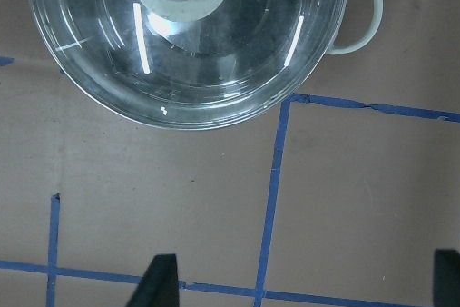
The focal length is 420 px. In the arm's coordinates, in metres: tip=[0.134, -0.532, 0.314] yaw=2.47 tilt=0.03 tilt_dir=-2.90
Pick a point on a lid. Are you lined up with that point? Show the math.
Lid: pixel (188, 6)
Where the gripper would land: (277, 137)
Gap right in the image ≈ -0.062 m
Gap up in the image ≈ 0.117 m
Image right, in the arm's axes = (cos(yaw), sin(yaw)) = (cos(2.47), sin(2.47)) = (-0.783, 0.622)
Image up, in the arm's axes = (-sin(yaw), cos(yaw)) = (-0.622, -0.783)
Move = gap right × image right + gap up × image up = -0.062 × (-0.783, 0.622) + 0.117 × (-0.622, -0.783) = (-0.024, -0.130) m
Target = tip + move = (0.134, -0.532) + (-0.024, -0.130) = (0.110, -0.662) m
Length of the move = √((-0.024)² + (-0.130)²) = 0.132 m
Lined up (within 0.02 m)? 0.132 ≥ 0.02, so no
